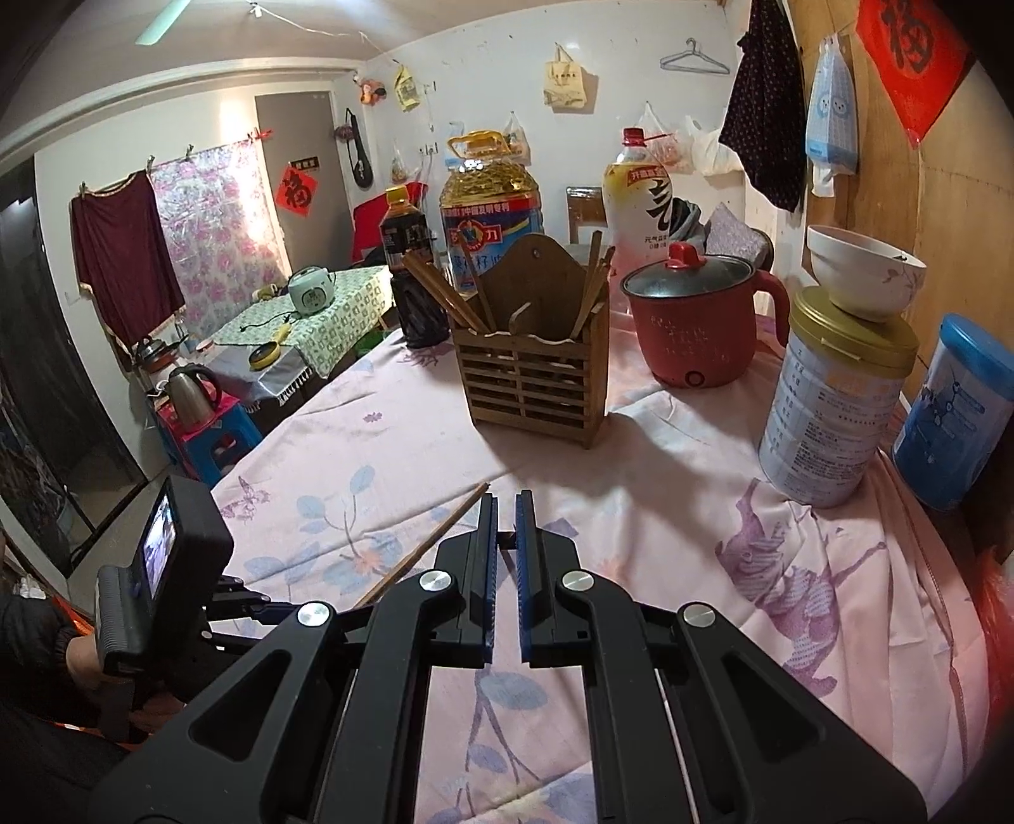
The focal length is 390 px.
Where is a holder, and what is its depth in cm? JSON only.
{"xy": [533, 381], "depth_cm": 37.5}
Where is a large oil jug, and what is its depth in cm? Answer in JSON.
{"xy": [492, 210], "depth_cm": 54.5}
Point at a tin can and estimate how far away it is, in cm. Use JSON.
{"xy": [831, 406], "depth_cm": 23.3}
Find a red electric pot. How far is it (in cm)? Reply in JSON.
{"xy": [694, 324], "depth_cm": 37.6}
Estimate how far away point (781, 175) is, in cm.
81.2
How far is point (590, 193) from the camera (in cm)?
225.0
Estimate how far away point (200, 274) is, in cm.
173.9
